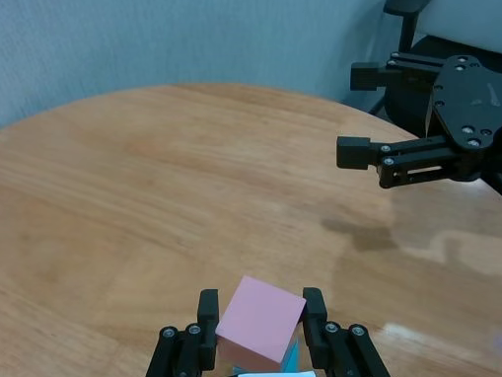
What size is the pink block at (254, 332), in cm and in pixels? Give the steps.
True size ≈ 3.7 cm
Edges: (241, 366), (273, 287)
Size in pixels = √((273 − 241)² + (366 − 287)²) = 85 px
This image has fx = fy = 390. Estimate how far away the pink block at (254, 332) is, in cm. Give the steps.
Distance = focal length × true size / size in pixels = 390 × 3.7 / 85 = 17.0 cm
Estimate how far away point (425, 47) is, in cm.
110.7
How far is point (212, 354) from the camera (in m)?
0.14
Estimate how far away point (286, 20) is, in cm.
75.8
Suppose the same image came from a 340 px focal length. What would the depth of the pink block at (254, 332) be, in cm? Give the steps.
Distance = focal length × true size / size in pixels = 340 × 3.7 / 85 = 14.8 cm
